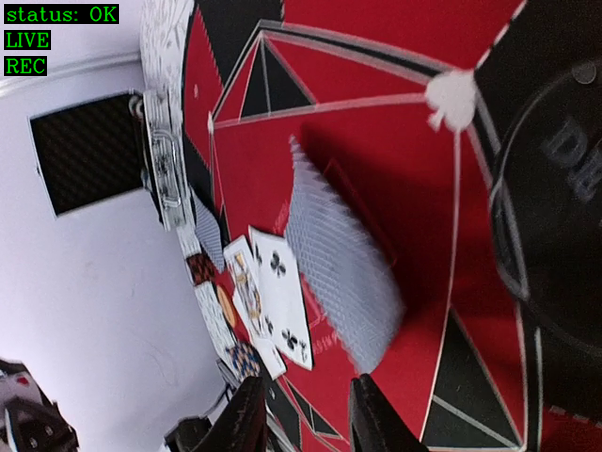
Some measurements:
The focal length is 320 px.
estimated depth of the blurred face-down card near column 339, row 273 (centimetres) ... 12.1
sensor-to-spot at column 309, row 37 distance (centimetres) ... 10.9
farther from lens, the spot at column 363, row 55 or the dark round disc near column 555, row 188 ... spot at column 363, row 55
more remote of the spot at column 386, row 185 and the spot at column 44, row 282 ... spot at column 44, row 282
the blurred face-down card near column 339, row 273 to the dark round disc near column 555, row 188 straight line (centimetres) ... 8.4
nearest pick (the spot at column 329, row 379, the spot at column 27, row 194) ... spot at column 329, row 379
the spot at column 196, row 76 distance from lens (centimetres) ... 24.3
